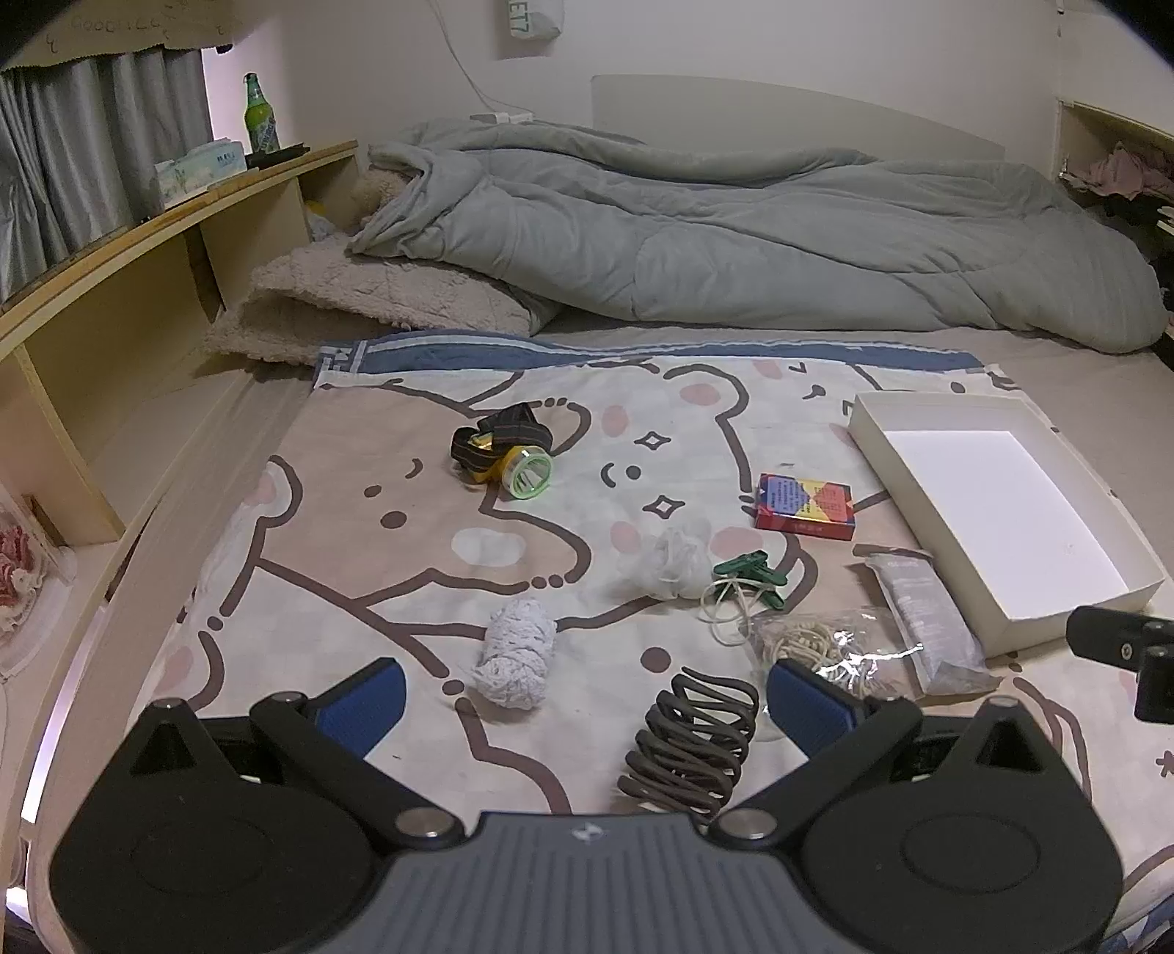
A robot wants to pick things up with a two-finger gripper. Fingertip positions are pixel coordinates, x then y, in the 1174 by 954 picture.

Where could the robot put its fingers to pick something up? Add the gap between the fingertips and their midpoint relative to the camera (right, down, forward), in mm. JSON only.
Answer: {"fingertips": [[727, 614], [744, 550]], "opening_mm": 70, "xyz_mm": [117, 35, 412]}

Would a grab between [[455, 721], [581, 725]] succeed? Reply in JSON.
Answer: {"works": false, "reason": "misses"}

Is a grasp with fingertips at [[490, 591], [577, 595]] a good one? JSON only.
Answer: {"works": false, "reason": "misses"}

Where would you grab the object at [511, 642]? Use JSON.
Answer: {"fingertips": [[472, 656], [567, 664]]}

